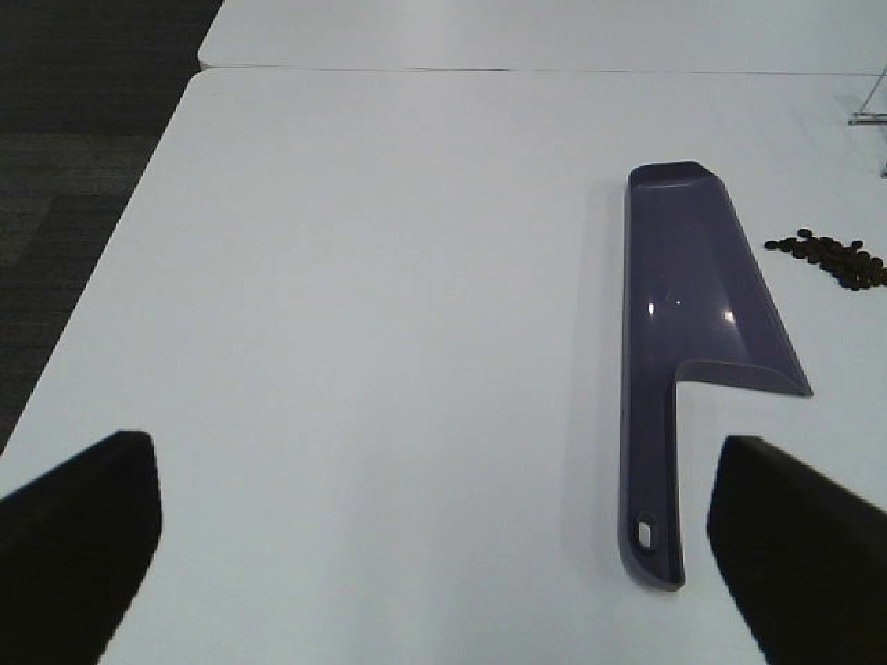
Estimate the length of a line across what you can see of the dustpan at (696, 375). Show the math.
True size ≈ 11.1 cm
Edges: (623, 374), (805, 378)
Size in the image = sqrt((805 - 623)^2 + (378 - 374)^2) = 182 px
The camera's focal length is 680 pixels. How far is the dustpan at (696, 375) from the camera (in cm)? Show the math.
Depth = focal length * true size / size in the image = 680 * 11.1 / 182 = 41.5 cm
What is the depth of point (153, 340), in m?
0.454
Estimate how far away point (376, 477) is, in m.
0.390
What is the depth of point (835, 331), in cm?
45.3
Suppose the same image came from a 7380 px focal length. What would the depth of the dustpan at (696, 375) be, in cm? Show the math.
Depth = focal length * true size / size in the image = 7380 * 11.1 / 182 = 450.1 cm
